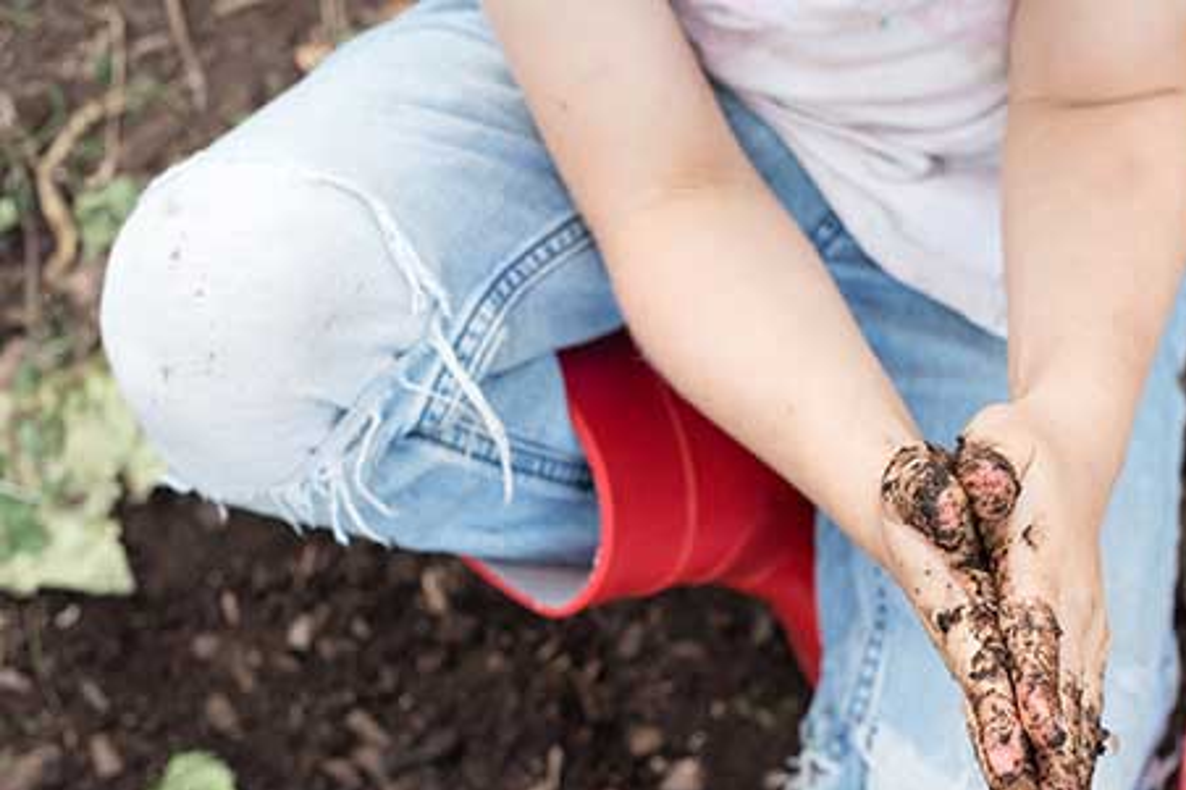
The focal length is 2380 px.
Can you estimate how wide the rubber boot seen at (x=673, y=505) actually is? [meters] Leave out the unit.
0.098

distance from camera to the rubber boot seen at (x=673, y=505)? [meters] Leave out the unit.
0.946

